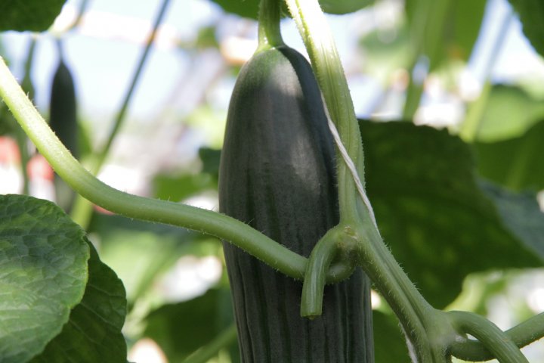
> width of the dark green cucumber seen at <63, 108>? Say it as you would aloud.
four centimetres
